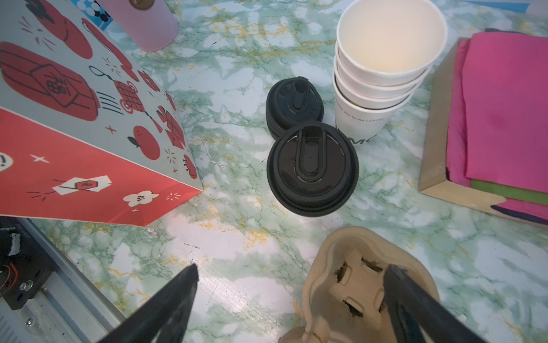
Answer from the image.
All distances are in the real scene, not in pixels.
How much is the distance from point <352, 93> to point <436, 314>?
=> Straight line: 0.16 m.
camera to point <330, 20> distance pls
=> Depth: 0.39 m.
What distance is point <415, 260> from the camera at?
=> Its depth is about 0.17 m.
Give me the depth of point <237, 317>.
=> The depth is 0.25 m.
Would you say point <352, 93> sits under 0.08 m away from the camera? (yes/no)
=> No
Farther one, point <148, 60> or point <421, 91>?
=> Point <148, 60> is deeper.
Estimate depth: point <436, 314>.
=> Around 0.07 m.
